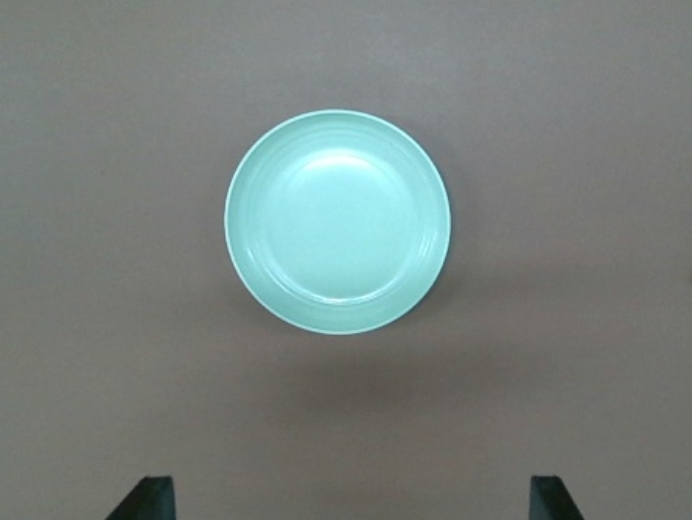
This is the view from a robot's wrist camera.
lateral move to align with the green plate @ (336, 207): 4.0 cm left.
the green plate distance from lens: 54.5 cm.
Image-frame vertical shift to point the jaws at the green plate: Up.
